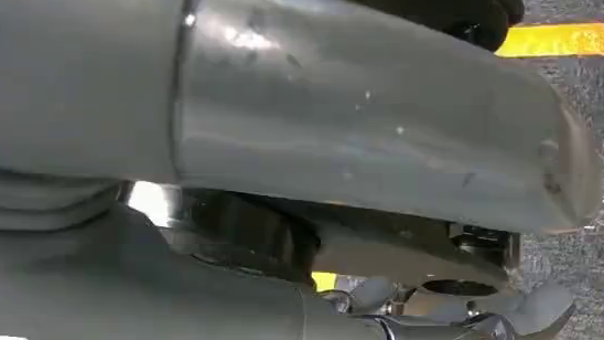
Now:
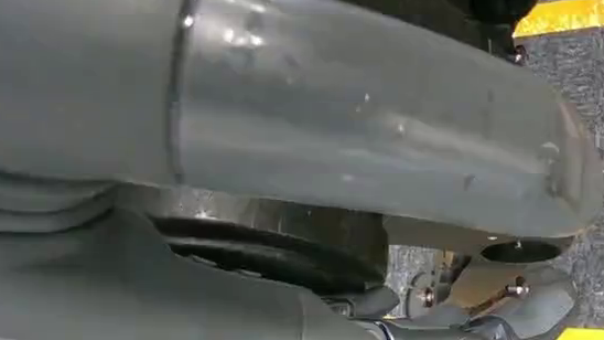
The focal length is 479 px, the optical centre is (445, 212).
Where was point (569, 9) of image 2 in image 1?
[551, 35]
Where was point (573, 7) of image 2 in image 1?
[555, 33]
